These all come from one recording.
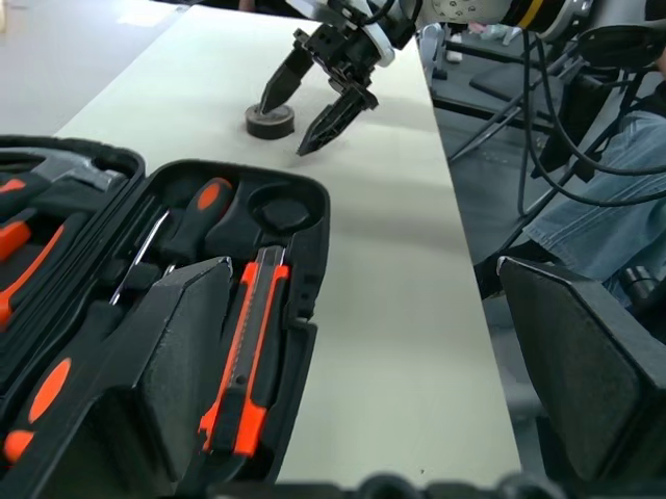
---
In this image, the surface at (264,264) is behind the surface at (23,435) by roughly 90 mm.
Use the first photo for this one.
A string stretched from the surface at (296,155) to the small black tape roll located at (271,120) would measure 49 mm.
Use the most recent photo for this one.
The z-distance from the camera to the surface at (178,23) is 584 mm.
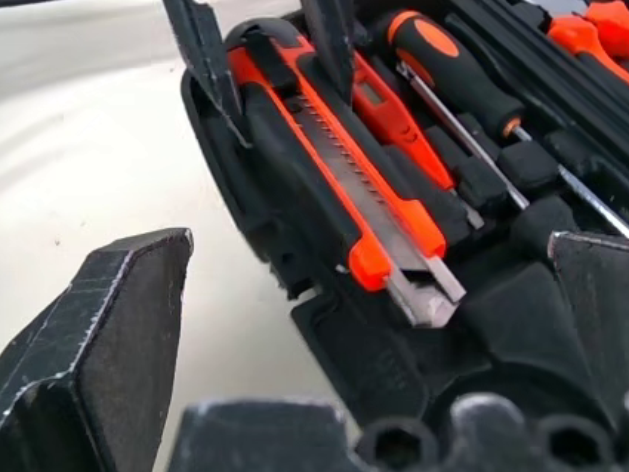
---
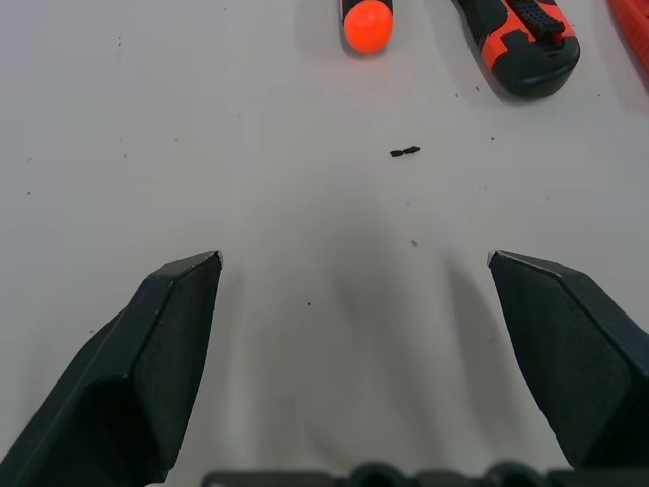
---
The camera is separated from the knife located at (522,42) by 156 mm.
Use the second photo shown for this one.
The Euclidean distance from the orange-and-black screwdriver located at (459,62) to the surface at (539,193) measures 72 mm.
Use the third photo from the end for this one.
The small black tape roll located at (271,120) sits 400 mm from the camera.
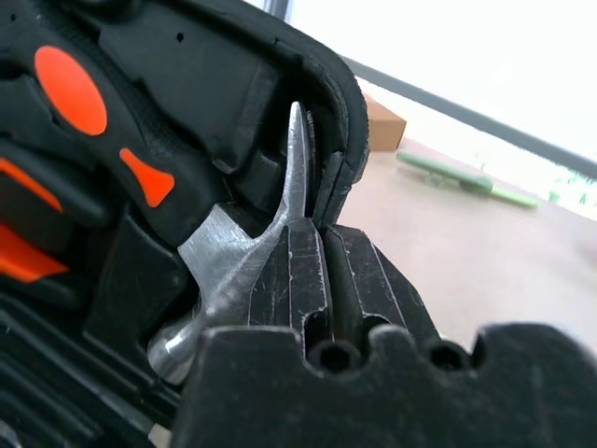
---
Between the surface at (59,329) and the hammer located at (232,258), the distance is 83 mm.
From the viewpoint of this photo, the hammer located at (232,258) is 118 mm away.
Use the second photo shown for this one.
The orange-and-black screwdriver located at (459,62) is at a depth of 254 mm.
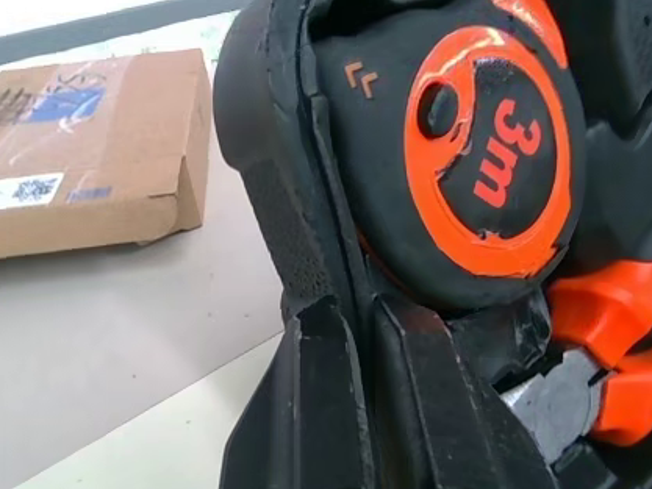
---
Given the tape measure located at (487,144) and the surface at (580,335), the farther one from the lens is the surface at (580,335).
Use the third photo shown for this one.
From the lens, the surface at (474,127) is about 155 mm away.
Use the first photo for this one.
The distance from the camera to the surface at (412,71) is 560 mm.
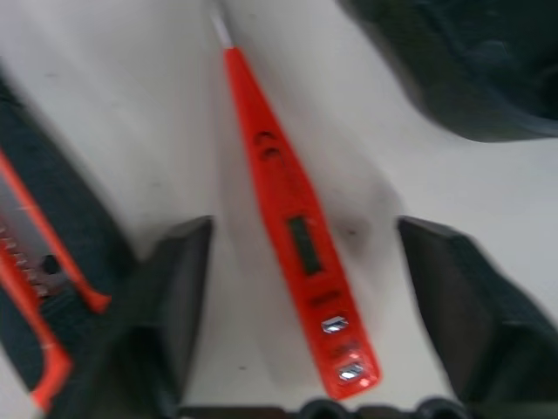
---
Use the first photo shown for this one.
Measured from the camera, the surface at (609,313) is 70 mm away.
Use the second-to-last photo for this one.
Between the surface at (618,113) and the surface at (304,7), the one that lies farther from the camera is the surface at (618,113).
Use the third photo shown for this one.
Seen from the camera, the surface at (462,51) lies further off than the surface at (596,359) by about 105 mm.
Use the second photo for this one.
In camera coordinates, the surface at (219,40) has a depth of 213 mm.
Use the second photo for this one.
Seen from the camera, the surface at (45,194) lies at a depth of 264 mm.
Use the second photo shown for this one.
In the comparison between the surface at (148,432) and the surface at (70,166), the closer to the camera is the surface at (148,432).
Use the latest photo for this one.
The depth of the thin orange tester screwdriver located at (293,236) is 94 mm.
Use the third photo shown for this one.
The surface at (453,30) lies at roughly 174 mm from the camera.
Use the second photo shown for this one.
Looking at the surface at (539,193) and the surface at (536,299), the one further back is the surface at (539,193).
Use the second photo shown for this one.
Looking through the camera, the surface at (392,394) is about 176 mm away.
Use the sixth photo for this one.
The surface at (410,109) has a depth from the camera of 105 mm.
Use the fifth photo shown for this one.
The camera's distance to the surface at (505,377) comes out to 122 mm.
